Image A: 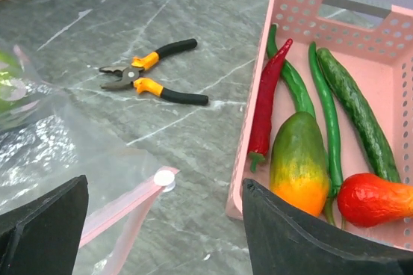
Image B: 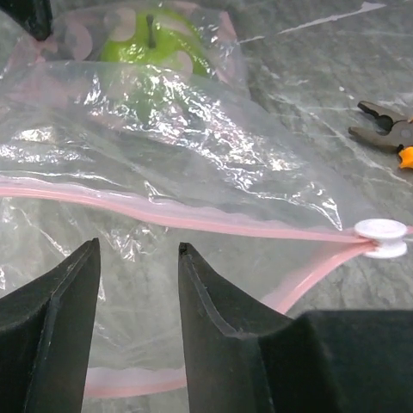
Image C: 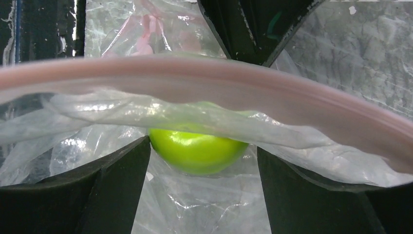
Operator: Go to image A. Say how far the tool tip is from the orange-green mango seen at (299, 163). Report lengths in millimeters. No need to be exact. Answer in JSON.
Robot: {"value_mm": 217}
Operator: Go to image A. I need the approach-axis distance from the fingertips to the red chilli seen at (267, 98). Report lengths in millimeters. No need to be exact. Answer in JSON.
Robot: {"value_mm": 217}
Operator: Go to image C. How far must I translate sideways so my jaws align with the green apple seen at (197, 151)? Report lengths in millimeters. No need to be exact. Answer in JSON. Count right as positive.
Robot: {"right_mm": -3}
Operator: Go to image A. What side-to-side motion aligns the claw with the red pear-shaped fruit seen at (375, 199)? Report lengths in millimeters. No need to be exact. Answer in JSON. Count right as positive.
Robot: {"right_mm": 208}
